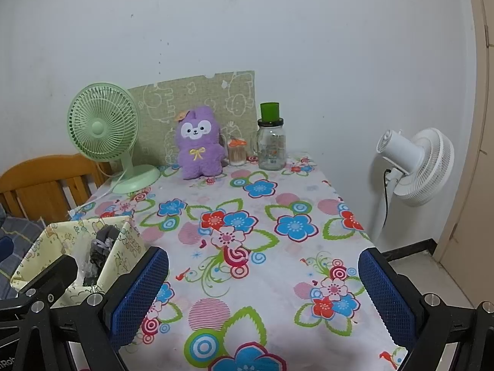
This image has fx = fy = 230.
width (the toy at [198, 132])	0.127 m
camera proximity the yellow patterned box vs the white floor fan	the yellow patterned box
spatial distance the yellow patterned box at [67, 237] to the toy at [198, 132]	0.450 m
